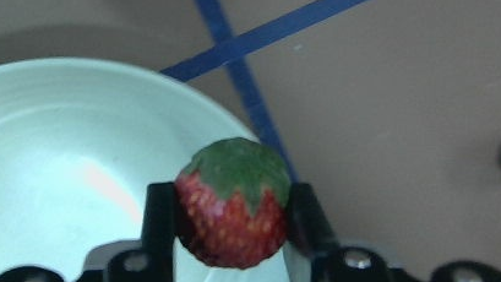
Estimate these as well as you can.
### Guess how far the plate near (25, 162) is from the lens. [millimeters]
249 mm.

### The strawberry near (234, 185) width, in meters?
0.026 m.

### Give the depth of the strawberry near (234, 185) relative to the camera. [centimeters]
14.0 cm.

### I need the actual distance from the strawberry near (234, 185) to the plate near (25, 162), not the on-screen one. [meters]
0.137 m.

